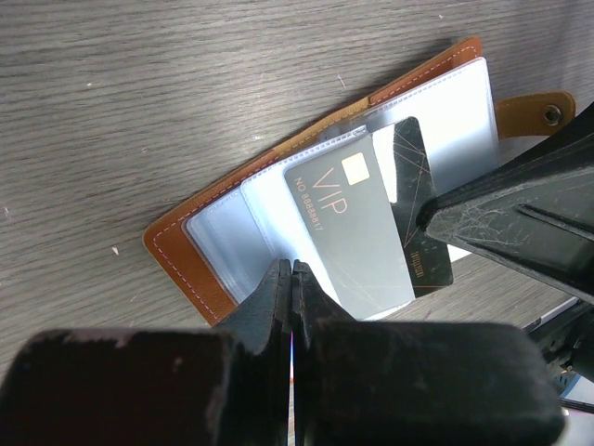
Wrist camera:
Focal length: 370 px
<question>Please report the distance between the lens and the point at (152, 29). A rough figure will do. Reply in plain English.</question>
<answer>I'd estimate 108 millimetres.</answer>
<question>Tell me which of the point at (143, 239) and the point at (521, 261) sits nearer to the lens. Reply in plain English.</question>
<answer>The closer one is the point at (143, 239).</answer>
<question>Please tell me the depth of the point at (192, 19) as seen from the camera. A rough figure will do. Reply in plain English.</question>
<answer>Maybe 112 millimetres.</answer>
<question>i need the depth for the point at (434, 104)
A rough figure will do. Reply in plain English.</question>
<answer>140 millimetres.</answer>
<question>Estimate, in the real 3D scene, the distance from the point at (434, 104) to the point at (277, 126). A rough figure will do. Reply in plain English.</question>
<answer>I'd say 61 millimetres.</answer>
<question>how far between the point at (143, 239) and the point at (464, 96)
A rough figure will do. Reply in plain English.</question>
<answer>Best guess: 131 millimetres.</answer>
<question>Give an estimate of the distance between the point at (152, 29) and the point at (192, 19). A rough figure will do. Reply in plain English.</question>
<answer>About 13 millimetres.</answer>
